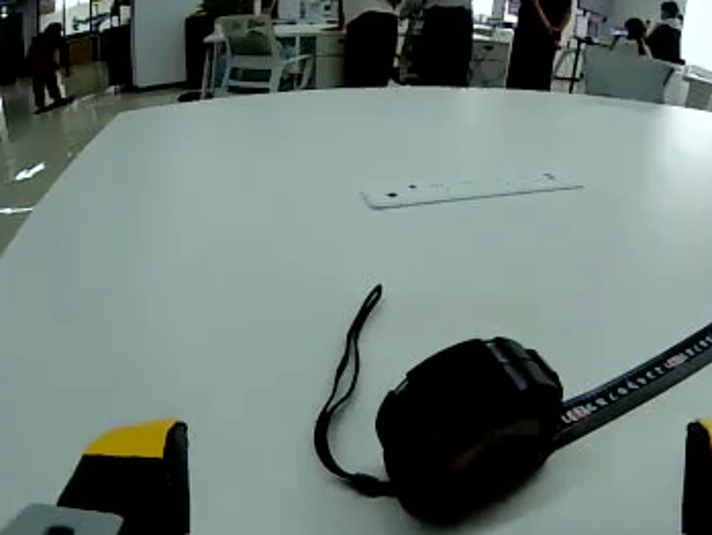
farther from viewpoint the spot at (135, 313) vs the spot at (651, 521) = The spot at (135, 313)
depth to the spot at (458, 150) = 607 millimetres
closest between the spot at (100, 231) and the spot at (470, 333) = The spot at (470, 333)
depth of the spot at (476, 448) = 156 millimetres
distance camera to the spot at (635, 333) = 279 millimetres
